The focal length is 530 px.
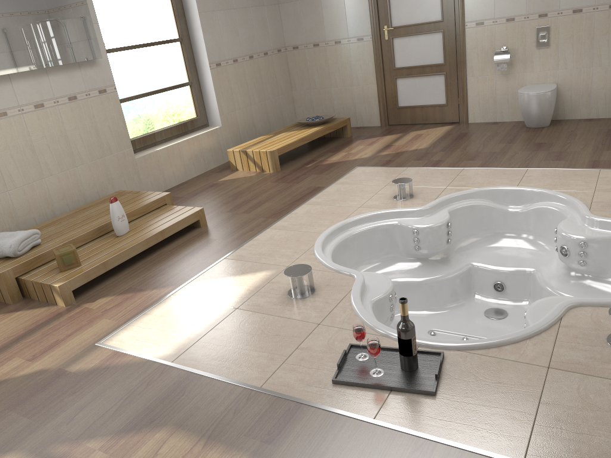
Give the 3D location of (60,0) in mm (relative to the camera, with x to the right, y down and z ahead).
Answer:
(-1878, -1757, 4067)

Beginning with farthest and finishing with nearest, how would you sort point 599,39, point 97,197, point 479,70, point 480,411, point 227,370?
1. point 479,70
2. point 599,39
3. point 97,197
4. point 227,370
5. point 480,411

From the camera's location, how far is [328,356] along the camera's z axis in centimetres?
226

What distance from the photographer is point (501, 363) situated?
2.06m

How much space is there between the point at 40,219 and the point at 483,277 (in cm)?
336

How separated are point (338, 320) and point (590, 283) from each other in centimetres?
167

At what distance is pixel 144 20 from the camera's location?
5091 millimetres

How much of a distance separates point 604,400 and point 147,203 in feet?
10.8

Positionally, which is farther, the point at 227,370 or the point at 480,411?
the point at 227,370

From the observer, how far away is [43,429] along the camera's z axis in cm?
210

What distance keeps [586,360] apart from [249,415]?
1.29m

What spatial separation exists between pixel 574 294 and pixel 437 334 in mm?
849

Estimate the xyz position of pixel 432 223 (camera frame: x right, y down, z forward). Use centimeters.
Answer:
(85, -4, 357)

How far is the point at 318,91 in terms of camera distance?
22.3 ft

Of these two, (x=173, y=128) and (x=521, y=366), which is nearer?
(x=521, y=366)

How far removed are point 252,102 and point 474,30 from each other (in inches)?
101

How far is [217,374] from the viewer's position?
2.26 metres

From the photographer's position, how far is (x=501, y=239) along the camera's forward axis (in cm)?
387

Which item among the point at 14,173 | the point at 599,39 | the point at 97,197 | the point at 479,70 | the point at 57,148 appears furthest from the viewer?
the point at 479,70

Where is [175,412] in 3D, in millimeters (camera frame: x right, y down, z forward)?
(-508, 720, 2073)

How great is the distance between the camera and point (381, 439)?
1.78m

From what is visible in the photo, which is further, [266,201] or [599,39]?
[599,39]

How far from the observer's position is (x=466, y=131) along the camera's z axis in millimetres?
5610
